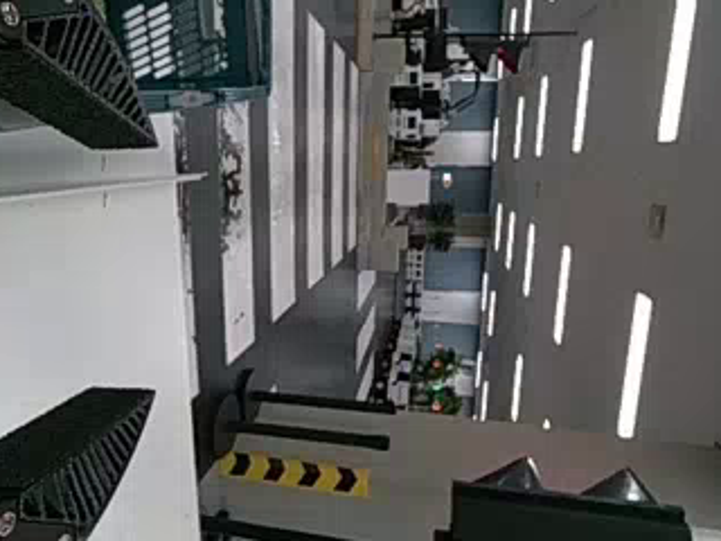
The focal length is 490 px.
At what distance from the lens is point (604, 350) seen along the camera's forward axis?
15.504ft

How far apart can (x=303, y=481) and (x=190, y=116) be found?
1.857 meters

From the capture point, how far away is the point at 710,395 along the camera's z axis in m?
2.974

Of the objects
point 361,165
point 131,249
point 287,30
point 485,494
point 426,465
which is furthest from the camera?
point 361,165

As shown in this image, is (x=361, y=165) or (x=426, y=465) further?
(x=361, y=165)

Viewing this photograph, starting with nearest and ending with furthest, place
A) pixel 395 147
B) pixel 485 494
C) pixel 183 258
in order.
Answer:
1. pixel 485 494
2. pixel 183 258
3. pixel 395 147

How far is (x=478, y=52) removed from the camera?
6016 millimetres

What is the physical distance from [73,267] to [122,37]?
0.748ft

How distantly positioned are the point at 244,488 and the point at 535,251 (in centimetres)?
676.9

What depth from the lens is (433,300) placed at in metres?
12.758

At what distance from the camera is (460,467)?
263.9cm

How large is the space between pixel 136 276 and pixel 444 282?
12.396 meters

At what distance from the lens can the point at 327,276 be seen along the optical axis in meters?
4.957

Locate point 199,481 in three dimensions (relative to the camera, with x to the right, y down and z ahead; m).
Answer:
(-0.791, 1.035, 2.342)

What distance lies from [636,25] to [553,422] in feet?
14.903

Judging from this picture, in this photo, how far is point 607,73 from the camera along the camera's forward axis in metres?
5.137

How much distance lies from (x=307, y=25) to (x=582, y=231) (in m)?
3.796

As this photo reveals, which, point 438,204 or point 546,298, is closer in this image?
point 546,298

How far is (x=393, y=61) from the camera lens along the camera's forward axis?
21.018 feet

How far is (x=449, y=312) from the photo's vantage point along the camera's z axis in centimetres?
1268.6

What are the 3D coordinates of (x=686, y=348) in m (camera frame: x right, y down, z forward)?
(2.093, 0.502, 3.281)

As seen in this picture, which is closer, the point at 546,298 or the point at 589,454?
the point at 589,454

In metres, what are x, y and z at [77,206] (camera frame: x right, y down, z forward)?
(-0.262, -0.060, 0.433)
